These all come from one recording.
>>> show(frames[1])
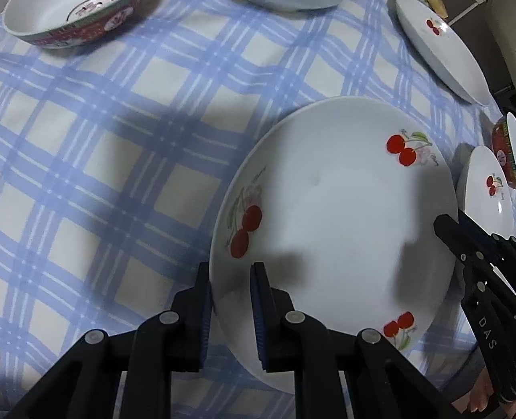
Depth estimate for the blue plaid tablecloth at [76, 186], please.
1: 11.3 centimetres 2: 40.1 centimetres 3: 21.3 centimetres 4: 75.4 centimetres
1
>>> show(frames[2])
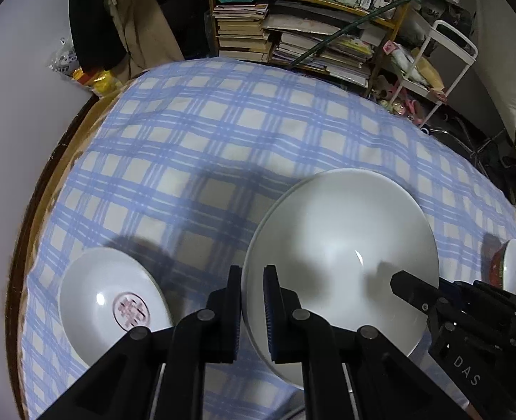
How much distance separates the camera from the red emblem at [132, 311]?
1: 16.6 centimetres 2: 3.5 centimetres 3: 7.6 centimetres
1
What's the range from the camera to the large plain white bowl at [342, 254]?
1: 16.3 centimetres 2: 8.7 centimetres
1
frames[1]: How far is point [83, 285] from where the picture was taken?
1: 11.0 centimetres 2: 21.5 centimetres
1
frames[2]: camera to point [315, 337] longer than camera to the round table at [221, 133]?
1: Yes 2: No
2
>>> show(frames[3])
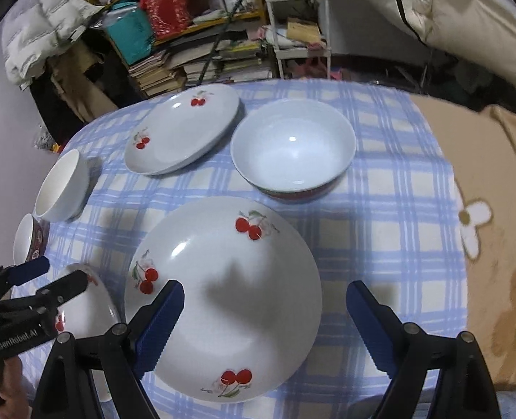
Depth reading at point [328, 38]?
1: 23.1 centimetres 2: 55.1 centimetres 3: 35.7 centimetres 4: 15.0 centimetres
2
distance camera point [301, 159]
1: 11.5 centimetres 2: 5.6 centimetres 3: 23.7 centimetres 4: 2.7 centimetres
3
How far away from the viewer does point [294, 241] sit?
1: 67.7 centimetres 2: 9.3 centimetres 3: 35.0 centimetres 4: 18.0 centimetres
4
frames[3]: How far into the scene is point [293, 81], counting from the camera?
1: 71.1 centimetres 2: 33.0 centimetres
2
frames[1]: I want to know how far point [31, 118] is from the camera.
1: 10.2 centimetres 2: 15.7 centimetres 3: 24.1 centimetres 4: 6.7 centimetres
1
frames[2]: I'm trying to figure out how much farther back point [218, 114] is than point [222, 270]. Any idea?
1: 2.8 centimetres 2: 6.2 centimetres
2
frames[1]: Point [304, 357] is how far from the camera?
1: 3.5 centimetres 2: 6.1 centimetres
2
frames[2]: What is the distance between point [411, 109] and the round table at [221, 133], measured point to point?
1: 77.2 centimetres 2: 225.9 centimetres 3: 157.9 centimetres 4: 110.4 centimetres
4
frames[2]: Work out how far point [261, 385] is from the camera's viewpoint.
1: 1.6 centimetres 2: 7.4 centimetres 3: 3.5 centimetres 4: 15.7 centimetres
4
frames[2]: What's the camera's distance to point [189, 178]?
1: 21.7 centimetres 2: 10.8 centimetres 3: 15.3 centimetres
1
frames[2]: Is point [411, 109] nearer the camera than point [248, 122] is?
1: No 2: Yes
1
